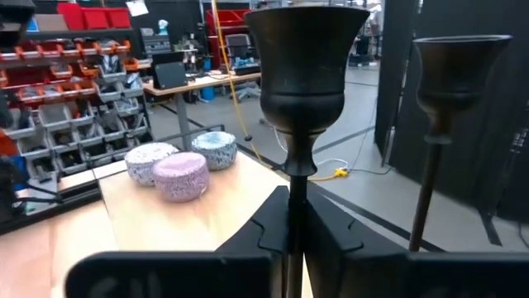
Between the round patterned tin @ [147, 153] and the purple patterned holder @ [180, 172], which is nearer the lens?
The purple patterned holder.

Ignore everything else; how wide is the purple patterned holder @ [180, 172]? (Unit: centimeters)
5.9cm.

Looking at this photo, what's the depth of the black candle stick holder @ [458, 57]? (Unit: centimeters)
9.9cm.

